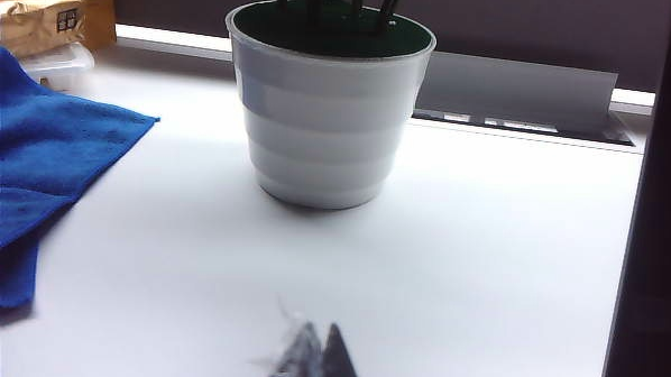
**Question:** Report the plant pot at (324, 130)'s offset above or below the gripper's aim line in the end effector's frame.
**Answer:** 8.7 cm down

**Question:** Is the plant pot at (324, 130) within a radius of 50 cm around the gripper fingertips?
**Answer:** yes

